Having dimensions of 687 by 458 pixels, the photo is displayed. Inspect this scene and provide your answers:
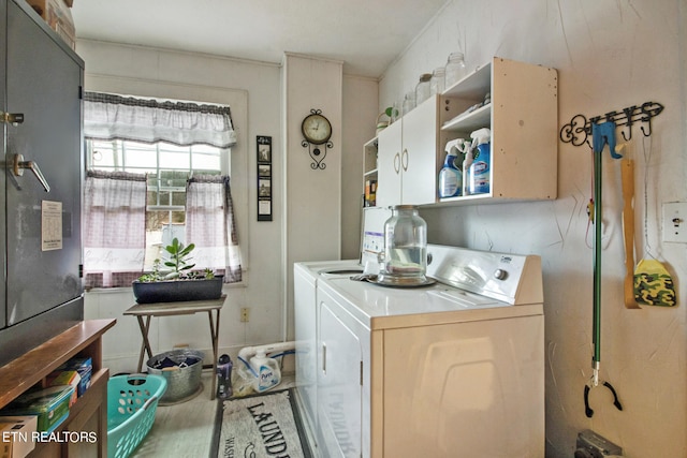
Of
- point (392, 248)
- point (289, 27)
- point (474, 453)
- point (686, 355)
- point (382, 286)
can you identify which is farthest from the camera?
point (289, 27)

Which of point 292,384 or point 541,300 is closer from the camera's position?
point 541,300

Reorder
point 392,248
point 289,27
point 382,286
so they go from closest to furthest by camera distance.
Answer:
point 382,286 → point 392,248 → point 289,27

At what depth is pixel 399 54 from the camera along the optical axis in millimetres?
2596

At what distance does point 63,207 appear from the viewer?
1075 millimetres

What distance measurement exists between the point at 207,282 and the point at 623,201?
231 centimetres

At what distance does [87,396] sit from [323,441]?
101 centimetres

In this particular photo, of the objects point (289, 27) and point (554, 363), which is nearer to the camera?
point (554, 363)

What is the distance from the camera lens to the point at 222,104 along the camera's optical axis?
269 cm

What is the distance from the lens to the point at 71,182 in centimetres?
112

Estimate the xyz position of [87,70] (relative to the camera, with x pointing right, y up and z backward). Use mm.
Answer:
(-1892, 1174, -2418)

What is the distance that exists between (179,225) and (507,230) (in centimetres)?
237

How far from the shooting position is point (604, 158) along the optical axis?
3.59ft

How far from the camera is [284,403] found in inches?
85.4

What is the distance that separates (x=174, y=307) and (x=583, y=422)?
7.30 feet

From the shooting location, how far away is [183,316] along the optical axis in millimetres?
2639

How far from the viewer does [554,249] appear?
4.19 feet

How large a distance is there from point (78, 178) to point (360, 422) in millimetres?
1302

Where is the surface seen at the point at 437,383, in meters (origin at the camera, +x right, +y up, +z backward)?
(0.30, -0.49, -1.04)

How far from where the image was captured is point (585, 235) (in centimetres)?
115

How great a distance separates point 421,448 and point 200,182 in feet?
7.83

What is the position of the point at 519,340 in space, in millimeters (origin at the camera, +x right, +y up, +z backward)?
(603, -384, -1124)

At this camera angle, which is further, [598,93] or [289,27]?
[289,27]
